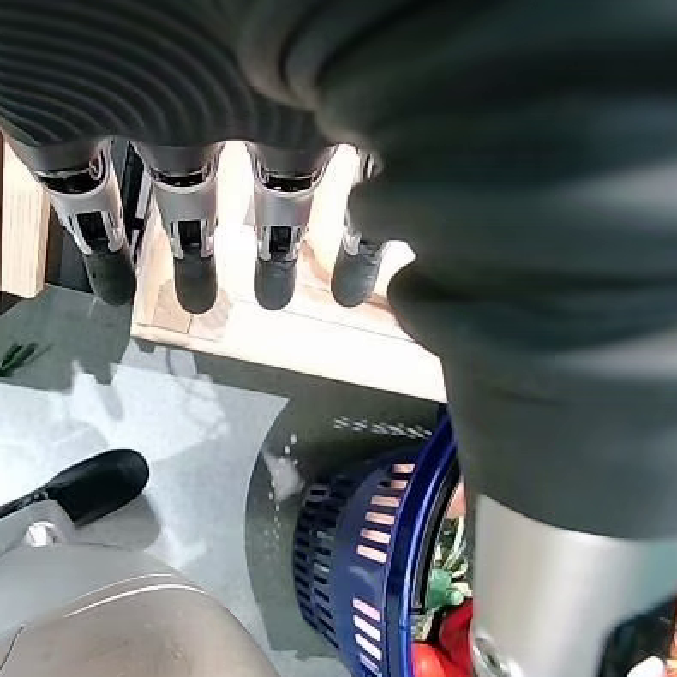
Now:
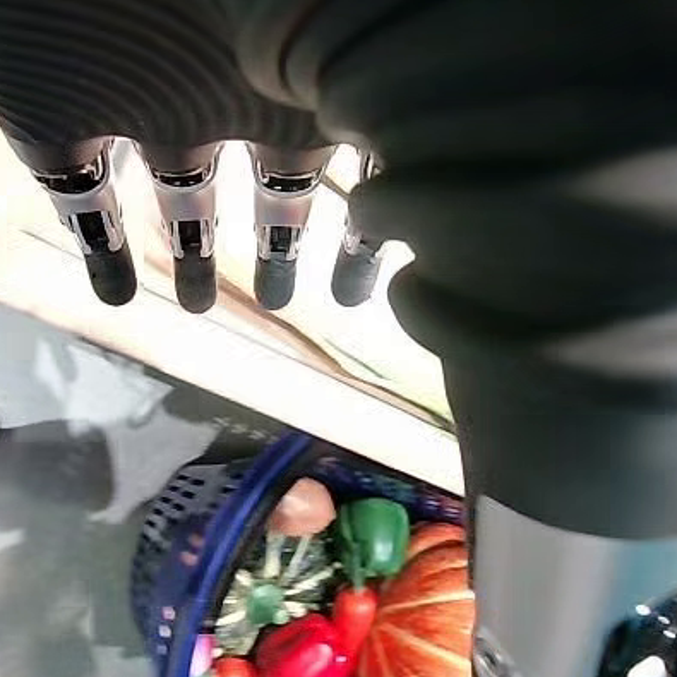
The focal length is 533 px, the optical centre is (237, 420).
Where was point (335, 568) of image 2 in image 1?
hidden
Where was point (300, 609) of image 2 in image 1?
[468, 589]
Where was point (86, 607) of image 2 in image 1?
[257, 616]
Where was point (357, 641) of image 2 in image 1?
hidden
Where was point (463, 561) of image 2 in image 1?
hidden
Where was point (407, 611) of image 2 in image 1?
hidden
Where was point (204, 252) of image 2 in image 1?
on the gripper
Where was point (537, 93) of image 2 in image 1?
on the gripper
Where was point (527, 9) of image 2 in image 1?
on the gripper
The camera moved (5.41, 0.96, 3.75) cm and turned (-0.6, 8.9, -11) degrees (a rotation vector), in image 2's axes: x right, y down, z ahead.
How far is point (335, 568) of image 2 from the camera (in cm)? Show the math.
Match in image 1: hidden, so can't triangulate
Depth by eye ≈ 54.8 cm
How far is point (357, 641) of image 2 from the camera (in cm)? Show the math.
Match in image 1: hidden, so can't triangulate
Depth by eye ≈ 53.3 cm
